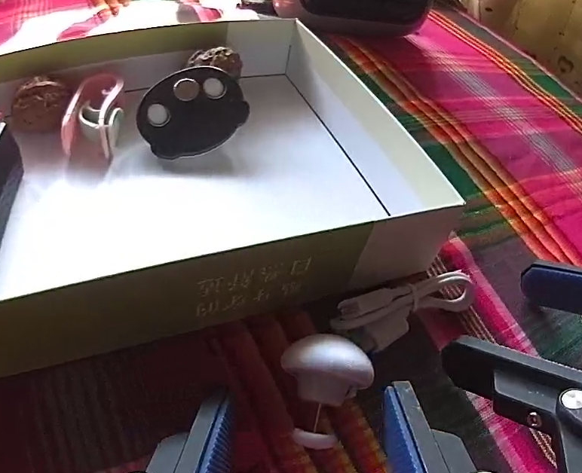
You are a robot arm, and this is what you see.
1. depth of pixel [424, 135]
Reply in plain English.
The distance from the camera to pixel [424, 135] is 0.233 m.
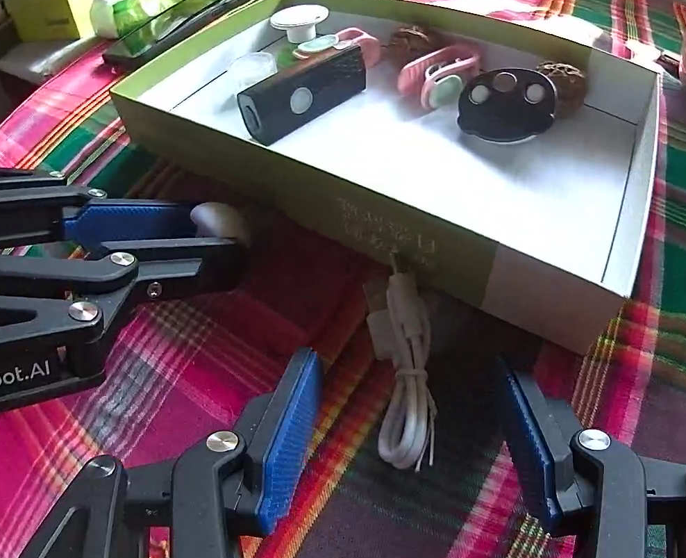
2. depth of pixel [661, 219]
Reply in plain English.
The distance from the camera to pixel [661, 219] is 0.142 m.
